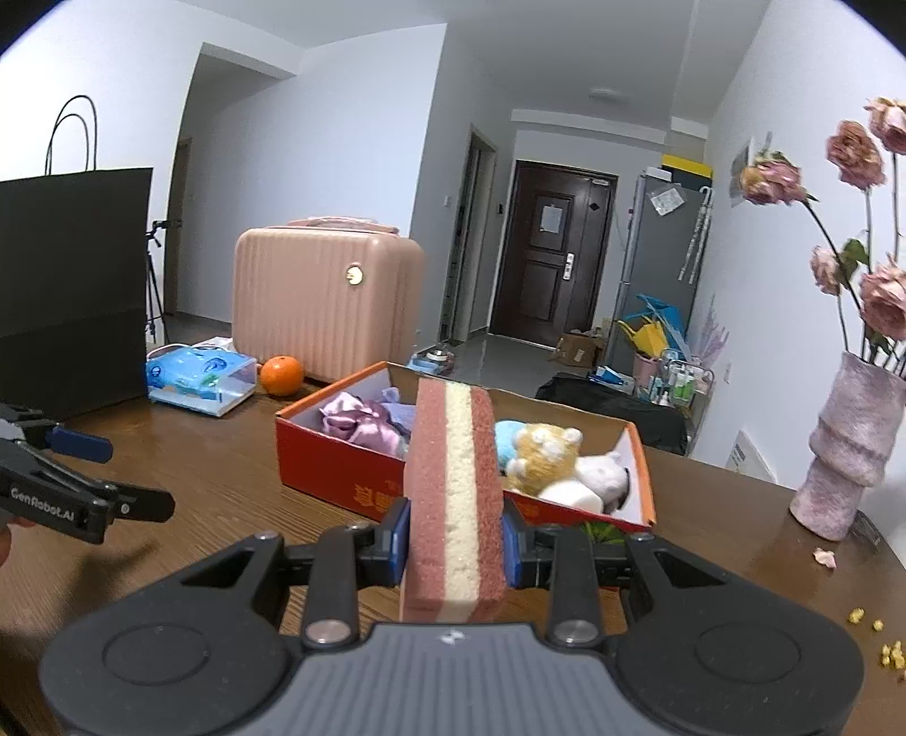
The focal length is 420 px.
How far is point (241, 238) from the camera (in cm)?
58.5
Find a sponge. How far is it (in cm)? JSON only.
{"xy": [454, 581], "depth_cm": 10.6}
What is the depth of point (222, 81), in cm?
273.4
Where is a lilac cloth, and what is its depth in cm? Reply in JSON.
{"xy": [354, 420], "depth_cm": 34.5}
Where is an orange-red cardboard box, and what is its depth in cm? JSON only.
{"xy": [357, 479], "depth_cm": 33.8}
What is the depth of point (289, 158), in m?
2.775
